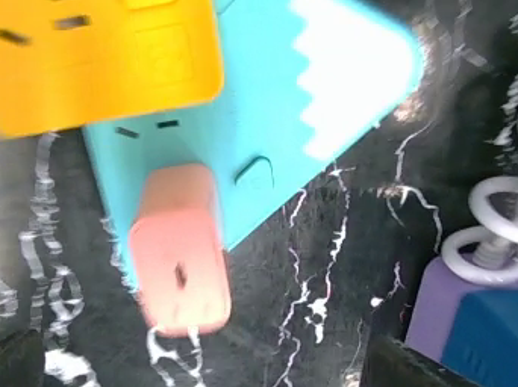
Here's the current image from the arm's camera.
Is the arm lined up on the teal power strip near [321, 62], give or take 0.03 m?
No
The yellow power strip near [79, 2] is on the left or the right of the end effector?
Left
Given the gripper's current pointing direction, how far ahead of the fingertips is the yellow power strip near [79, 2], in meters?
About 0.046 m
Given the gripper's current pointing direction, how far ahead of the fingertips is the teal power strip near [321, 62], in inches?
About 3.7 in
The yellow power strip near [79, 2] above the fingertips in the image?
Yes
